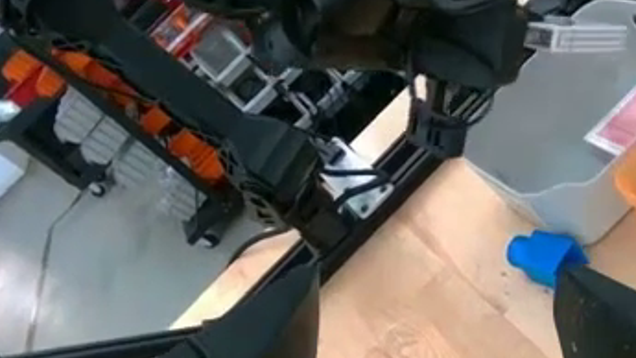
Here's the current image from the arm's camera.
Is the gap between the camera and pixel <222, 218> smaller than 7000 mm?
yes
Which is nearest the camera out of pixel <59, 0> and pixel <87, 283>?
pixel <59, 0>
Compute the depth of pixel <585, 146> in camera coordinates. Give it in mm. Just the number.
508
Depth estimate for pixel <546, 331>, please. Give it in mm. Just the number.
427
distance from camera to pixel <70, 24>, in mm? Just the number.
512
